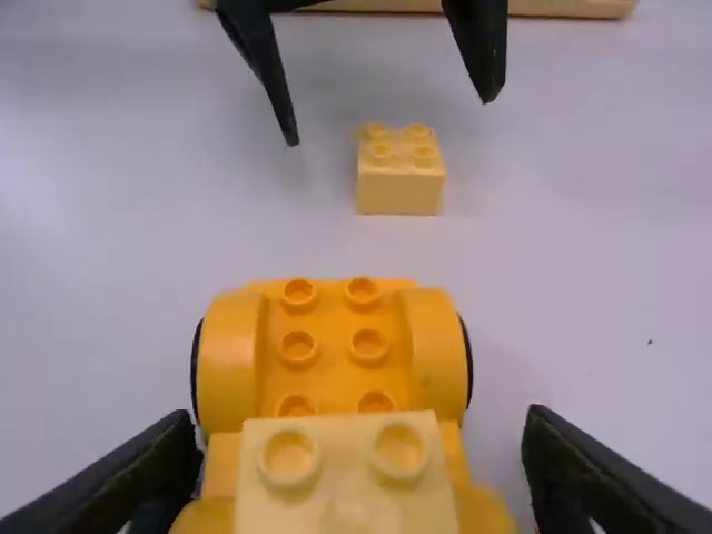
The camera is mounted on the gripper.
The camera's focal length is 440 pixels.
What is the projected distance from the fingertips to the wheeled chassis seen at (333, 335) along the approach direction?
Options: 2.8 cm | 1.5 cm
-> 1.5 cm
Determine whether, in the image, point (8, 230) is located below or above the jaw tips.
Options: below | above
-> above
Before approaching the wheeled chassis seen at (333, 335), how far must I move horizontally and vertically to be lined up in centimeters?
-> 0.6 cm left and 1.5 cm up.
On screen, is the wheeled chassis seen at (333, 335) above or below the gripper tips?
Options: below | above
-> above
